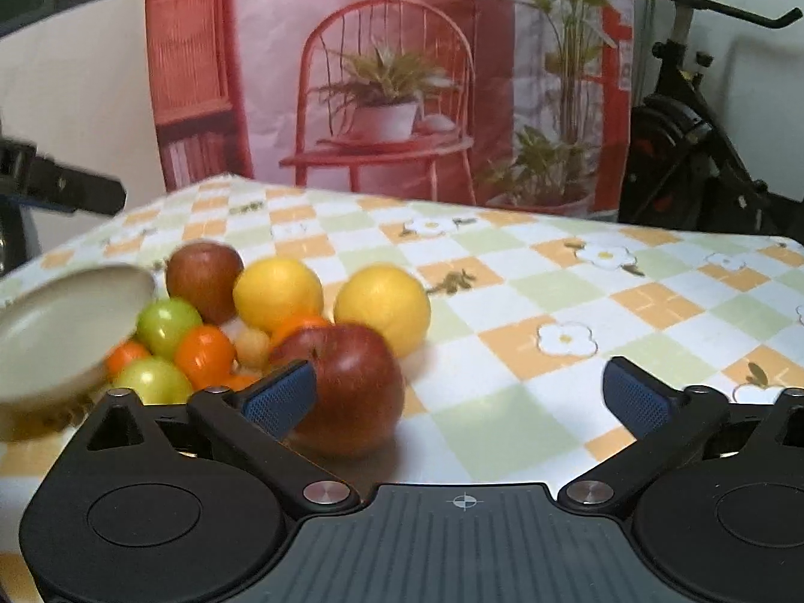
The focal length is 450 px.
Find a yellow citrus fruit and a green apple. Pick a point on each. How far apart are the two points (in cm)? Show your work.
Yellow citrus fruit: pixel (384, 298), depth ≈ 24.0 cm
Green apple: pixel (168, 320), depth ≈ 23.3 cm
Gap across the image ≈ 14.0 cm
Depth gap = 24.0 - 23.3 = 0.7 cm
Straight-line distance = sqrt(gap across the image^2 + depth gap^2) = sqrt(14.0^2 + 0.7^2) = 14.0 cm
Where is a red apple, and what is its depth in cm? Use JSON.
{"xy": [358, 409], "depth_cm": 16.9}
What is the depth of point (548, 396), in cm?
23.4
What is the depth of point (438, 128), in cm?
104.5
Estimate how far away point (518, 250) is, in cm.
41.2
